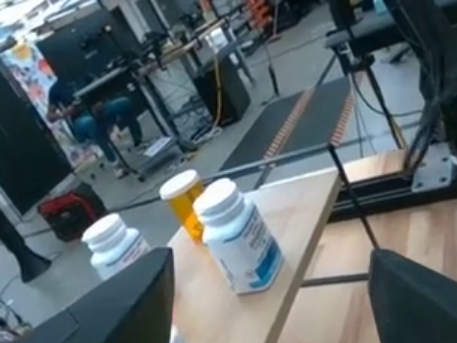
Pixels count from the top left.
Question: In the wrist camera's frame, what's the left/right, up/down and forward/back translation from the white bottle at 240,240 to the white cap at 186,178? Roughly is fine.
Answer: 54mm left, then 48mm up, then 143mm forward

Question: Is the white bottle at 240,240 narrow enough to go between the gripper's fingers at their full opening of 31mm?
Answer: No

